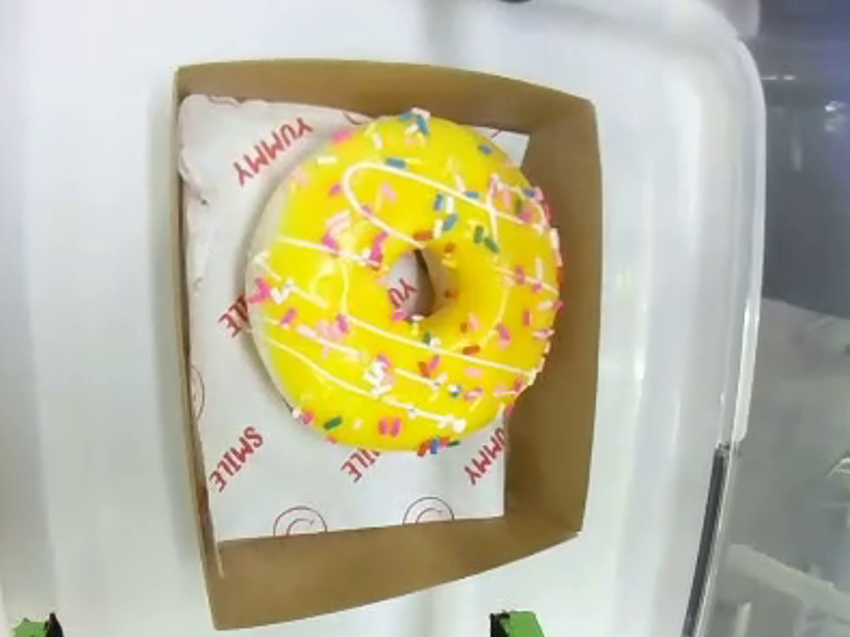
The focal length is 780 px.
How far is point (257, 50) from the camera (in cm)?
20.3
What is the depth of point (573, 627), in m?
0.306
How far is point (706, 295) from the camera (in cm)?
30.0
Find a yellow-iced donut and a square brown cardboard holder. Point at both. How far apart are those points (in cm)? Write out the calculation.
Yellow-iced donut: at (381, 377), depth: about 20.1 cm
Square brown cardboard holder: at (263, 577), depth: about 21.7 cm
Difference across the image: about 6.5 cm
Depth difference = 21.7 - 20.1 = 1.6 cm
Straight-line distance = sqrt(difference across the image^2 + depth difference^2) = sqrt(6.5^2 + 1.6^2) = 6.7 cm
